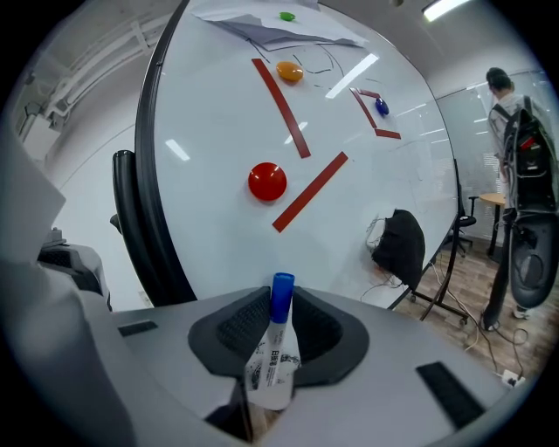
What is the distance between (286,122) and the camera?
10.4 centimetres

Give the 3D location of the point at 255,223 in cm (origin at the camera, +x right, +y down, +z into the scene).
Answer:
(-2.1, 0.2, 10.6)

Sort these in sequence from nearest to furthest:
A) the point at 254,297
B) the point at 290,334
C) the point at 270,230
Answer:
the point at 254,297
the point at 270,230
the point at 290,334

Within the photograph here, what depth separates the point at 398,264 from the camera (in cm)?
10.2

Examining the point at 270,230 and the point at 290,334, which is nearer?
the point at 270,230

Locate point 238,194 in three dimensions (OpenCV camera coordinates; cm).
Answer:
(-3.4, -2.2, 10.0)

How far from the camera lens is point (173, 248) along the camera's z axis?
0.088 metres

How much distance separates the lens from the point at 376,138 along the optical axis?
0.138m

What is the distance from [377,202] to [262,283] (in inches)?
6.50

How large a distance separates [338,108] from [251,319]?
22.0cm

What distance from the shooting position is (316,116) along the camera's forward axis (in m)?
0.111

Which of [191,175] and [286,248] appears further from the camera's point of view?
[286,248]

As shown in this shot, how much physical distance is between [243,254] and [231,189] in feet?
0.176

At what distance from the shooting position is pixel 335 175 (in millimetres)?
123

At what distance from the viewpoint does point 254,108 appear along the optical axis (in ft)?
0.311

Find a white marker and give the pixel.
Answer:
(272, 361)

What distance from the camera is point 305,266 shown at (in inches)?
4.87

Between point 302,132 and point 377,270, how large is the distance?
20.3cm
